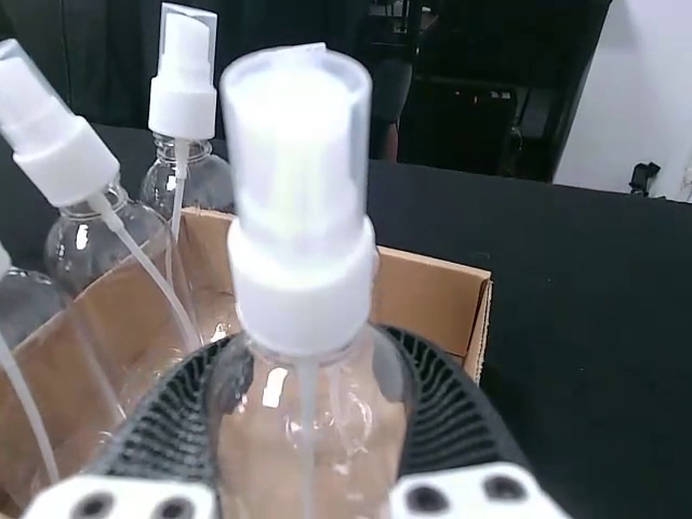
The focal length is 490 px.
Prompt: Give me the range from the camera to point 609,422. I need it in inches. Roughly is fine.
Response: 9 inches

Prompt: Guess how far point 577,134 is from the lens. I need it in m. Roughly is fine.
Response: 1.66 meters

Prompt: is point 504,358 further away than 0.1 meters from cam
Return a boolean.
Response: true

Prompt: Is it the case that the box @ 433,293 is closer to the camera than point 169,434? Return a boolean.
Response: false

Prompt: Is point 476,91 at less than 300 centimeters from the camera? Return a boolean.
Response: true

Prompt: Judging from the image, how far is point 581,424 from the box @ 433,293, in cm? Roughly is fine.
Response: 9 centimeters

